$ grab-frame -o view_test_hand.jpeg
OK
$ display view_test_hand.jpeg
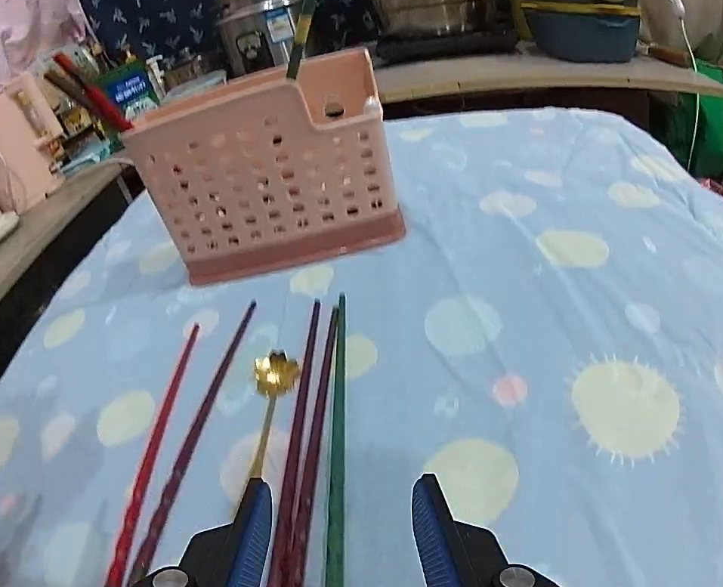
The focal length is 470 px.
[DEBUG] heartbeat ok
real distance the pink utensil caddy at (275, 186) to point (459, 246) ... 14.0 cm
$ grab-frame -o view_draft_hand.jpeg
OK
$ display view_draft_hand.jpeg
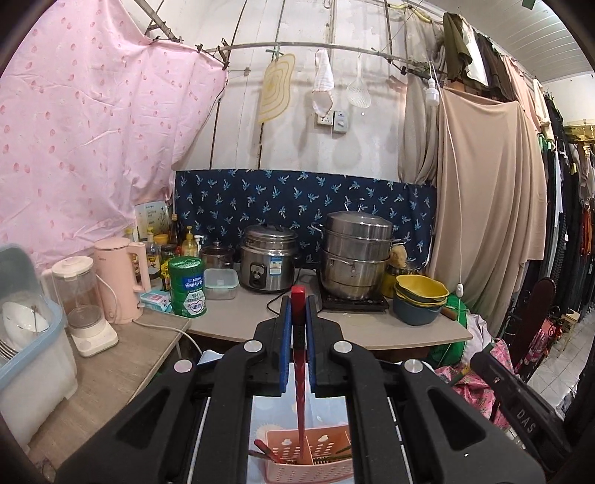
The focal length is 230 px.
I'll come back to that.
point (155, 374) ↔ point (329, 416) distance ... 41.9 cm
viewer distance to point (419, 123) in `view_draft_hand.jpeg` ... 101.9 cm
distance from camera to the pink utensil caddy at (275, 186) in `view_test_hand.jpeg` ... 32.9 cm
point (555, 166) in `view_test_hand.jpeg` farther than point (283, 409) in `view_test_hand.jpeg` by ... 17.1 cm
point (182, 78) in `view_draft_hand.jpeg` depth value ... 78.1 cm
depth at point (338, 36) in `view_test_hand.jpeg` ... 118.0 cm
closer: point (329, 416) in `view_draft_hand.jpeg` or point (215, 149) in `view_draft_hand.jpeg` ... point (329, 416) in `view_draft_hand.jpeg`
